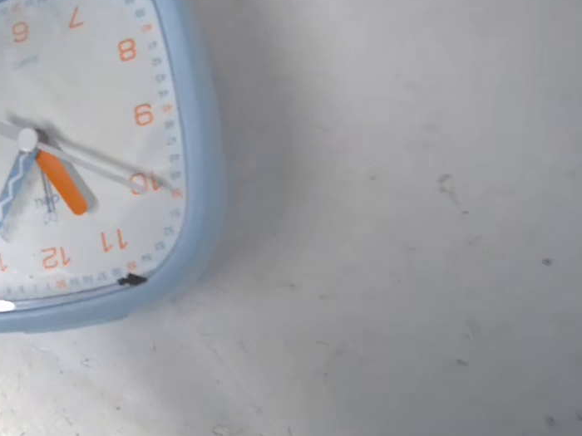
Q: What distance is point (71, 227) from the camera at, in centimeters? Just the number.
A: 13.6
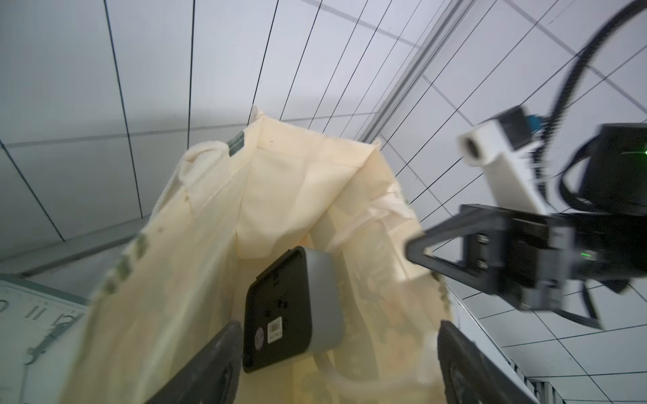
Q: What distance is point (324, 64) from the camera at, in centimeters? Just the number.
A: 34.1
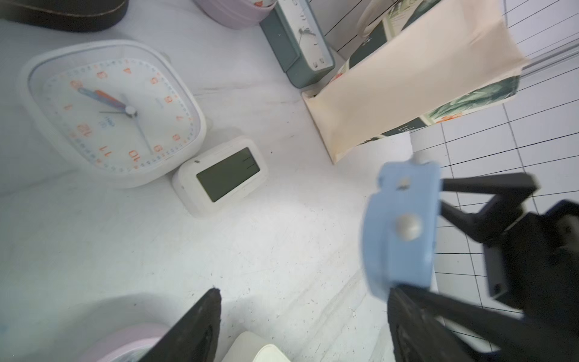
Q: What distance is point (273, 320) from the camera at, in centimeters? Just the number.
A: 23.7
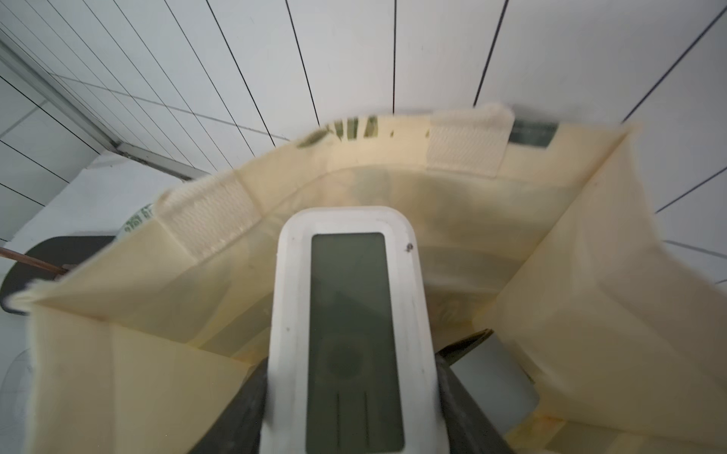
Q: What distance is point (230, 265) from the camera at, in centimeters? Just the number.
A: 14.7
